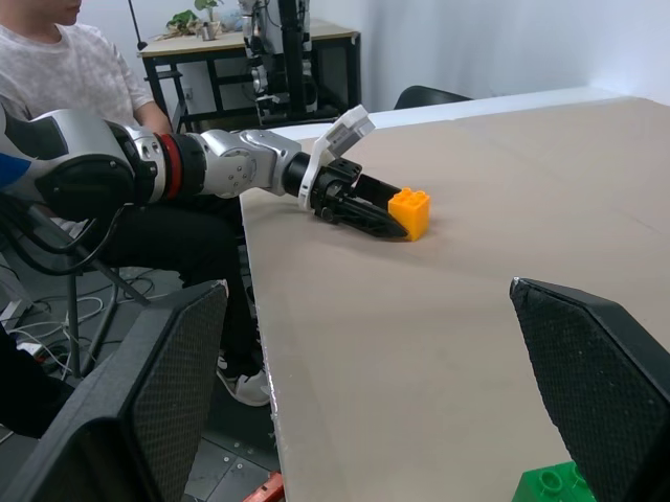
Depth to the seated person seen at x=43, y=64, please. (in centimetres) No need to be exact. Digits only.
87
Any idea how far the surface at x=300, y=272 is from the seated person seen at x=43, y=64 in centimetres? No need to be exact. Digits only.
87
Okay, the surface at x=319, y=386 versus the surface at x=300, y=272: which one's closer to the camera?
surface at x=319, y=386
